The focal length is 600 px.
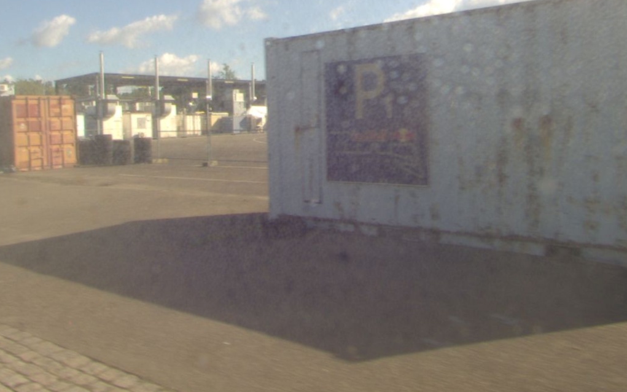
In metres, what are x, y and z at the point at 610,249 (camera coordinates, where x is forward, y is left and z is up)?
(5.94, -2.84, -0.49)

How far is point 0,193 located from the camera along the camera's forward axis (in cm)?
1344

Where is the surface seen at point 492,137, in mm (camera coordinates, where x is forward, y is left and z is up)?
(6581, -1933, 609)

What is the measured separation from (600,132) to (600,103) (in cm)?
27

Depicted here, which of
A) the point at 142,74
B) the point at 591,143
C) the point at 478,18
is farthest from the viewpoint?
the point at 142,74

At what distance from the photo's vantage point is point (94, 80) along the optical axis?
70.9m

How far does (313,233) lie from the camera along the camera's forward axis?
26.2ft

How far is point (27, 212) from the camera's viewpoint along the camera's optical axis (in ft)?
34.4

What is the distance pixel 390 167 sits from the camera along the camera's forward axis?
735 cm

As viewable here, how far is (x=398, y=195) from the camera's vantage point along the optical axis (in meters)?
7.36

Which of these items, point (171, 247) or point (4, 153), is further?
point (4, 153)

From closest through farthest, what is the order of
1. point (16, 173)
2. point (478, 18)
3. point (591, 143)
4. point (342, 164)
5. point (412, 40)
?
point (591, 143) < point (478, 18) < point (412, 40) < point (342, 164) < point (16, 173)

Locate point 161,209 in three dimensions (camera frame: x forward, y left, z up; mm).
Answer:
(10520, 2660, -218)

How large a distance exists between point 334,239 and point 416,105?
1903 millimetres

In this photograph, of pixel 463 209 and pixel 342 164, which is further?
pixel 342 164

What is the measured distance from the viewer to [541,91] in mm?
6203

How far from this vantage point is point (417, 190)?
23.6ft

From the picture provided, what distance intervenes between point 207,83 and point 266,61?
68293 millimetres

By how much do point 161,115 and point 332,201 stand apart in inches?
2545

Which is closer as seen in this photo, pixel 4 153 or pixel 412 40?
pixel 412 40

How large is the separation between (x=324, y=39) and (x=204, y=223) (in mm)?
3187

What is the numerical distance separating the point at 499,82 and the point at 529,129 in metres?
0.58

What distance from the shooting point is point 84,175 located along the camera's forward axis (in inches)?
703
